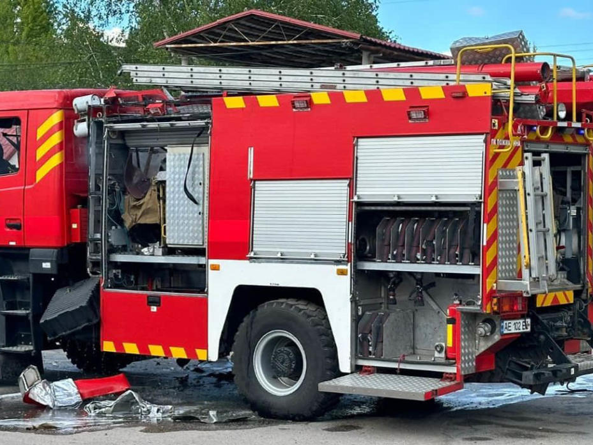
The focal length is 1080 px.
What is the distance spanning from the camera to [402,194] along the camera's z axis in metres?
8.50

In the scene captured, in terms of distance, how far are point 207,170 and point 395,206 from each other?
1.96 meters

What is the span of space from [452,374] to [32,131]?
5019mm

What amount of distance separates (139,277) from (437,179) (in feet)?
11.5

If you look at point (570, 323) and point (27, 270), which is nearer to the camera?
point (570, 323)

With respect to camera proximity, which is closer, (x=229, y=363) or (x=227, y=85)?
(x=227, y=85)

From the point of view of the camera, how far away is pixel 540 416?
30.7 feet

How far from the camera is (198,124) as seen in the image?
31.9 feet

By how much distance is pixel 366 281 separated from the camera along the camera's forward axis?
892 cm

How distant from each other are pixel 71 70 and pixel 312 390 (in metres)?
29.8

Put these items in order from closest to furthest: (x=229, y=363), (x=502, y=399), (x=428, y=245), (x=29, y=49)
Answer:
(x=428, y=245), (x=502, y=399), (x=229, y=363), (x=29, y=49)

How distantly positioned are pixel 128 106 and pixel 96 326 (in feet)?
7.00

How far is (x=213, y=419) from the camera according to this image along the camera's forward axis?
9.15 m

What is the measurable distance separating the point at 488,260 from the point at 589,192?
1.65 metres

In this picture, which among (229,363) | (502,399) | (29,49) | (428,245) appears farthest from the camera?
(29,49)

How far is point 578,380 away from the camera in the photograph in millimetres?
11562

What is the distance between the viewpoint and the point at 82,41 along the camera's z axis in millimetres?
37166

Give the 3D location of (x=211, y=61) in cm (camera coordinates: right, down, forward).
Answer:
(-202, -384, 2589)

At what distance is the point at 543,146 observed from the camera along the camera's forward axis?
28.4ft

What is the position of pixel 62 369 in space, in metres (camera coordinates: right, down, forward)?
(-2.74, 1.72, 12.65)

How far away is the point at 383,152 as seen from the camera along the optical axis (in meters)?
8.60

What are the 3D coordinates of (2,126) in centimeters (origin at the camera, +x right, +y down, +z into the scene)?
(-302, -99, 1110)

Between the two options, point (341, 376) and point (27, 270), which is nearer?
point (341, 376)
